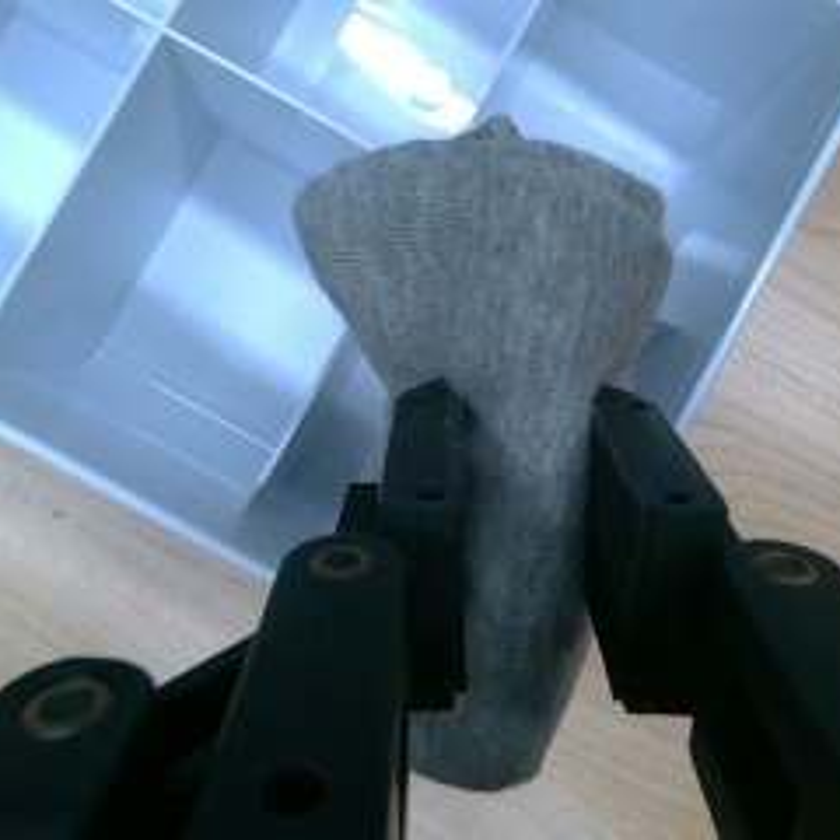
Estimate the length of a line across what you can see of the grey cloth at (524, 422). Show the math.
True size ~ 6.5 cm
Edge pixels: (463, 137), (577, 667)
Size in the image = sqrt((577 - 463)**2 + (667 - 137)**2) = 542 px
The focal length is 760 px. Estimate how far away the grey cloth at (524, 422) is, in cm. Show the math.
Distance from the camera = focal length * true size / size in the image = 760 * 6.5 / 542 = 9.1 cm
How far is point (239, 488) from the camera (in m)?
0.17
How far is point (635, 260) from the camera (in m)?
0.09
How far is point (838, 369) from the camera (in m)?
0.22
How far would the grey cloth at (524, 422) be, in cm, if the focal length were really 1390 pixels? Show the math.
Distance from the camera = focal length * true size / size in the image = 1390 * 6.5 / 542 = 16.7 cm
